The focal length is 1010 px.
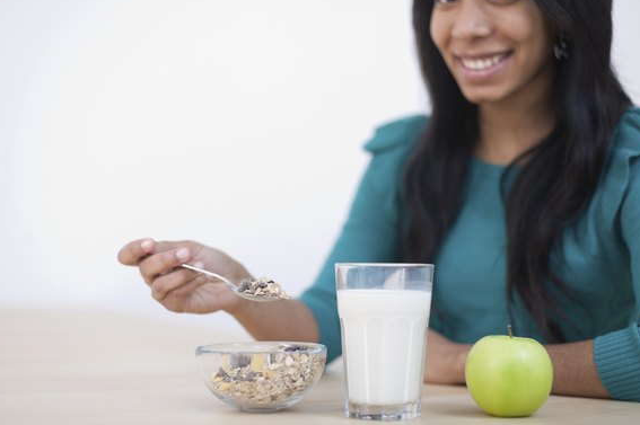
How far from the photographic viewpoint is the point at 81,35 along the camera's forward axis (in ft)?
13.7

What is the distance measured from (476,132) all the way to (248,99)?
2214 mm

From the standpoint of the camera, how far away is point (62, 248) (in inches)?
166

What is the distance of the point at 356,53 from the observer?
411cm

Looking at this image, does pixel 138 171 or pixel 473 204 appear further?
pixel 138 171

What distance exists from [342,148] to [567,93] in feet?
7.67

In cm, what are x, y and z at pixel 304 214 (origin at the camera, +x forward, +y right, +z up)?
(417, -7, -1)

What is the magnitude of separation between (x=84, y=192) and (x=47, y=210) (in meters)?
0.17

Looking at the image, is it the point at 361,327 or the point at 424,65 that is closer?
the point at 361,327

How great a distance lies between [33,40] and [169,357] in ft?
8.85

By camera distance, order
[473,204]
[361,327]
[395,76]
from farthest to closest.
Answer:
[395,76], [473,204], [361,327]

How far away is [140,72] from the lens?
13.6ft

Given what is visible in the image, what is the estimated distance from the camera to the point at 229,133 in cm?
414

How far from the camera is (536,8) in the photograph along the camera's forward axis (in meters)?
1.78

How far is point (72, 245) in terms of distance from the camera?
13.8 feet

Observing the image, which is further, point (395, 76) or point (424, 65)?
point (395, 76)

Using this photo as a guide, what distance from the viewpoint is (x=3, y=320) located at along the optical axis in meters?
2.73

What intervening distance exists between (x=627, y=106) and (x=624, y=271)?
1.00ft

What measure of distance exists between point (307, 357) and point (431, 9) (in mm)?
1050

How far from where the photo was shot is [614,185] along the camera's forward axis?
66.6 inches

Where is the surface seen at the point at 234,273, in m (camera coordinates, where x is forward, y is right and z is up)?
(1.55, -0.13, -0.09)

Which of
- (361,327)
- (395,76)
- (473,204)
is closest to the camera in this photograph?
(361,327)

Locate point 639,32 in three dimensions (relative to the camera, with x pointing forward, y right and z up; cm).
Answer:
(287, 91, 51)
